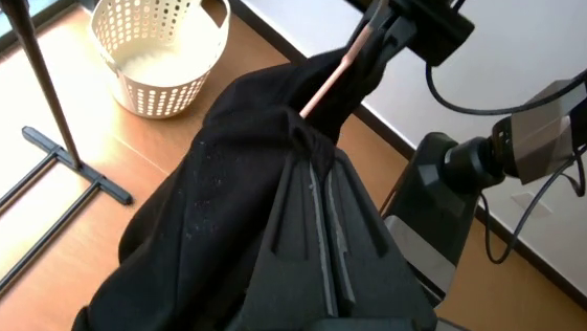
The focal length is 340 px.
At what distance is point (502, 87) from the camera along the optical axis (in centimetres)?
128.8

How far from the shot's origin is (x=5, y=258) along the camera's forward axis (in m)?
0.96

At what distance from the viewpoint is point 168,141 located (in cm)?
128.4

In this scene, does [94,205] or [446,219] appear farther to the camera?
[94,205]

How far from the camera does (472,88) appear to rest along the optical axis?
1.35 metres

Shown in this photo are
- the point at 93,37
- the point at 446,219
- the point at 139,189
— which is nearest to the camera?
the point at 446,219

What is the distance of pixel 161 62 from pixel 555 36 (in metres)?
1.38

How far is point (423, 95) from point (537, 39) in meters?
0.45

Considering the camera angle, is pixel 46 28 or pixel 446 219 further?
pixel 46 28

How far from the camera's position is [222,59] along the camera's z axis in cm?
149.8

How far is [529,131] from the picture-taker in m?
0.45

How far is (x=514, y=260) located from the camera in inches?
74.22

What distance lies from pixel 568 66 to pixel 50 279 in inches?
70.52

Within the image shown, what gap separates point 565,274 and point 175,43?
2.32 meters

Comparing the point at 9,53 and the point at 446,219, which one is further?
the point at 9,53

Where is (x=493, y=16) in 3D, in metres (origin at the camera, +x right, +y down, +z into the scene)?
(0.662, -0.494, 1.123)

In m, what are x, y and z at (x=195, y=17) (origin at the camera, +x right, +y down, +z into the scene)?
(-0.348, -0.524, 1.196)

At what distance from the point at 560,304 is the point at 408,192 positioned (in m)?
2.04

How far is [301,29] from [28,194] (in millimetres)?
1215

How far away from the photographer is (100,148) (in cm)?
117.5

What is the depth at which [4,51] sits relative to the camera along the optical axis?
114.3cm

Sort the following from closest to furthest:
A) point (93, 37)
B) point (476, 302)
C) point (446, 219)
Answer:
point (446, 219) < point (93, 37) < point (476, 302)

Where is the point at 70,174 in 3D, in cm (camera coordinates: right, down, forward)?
(-73.8, 3.0, 110.3)
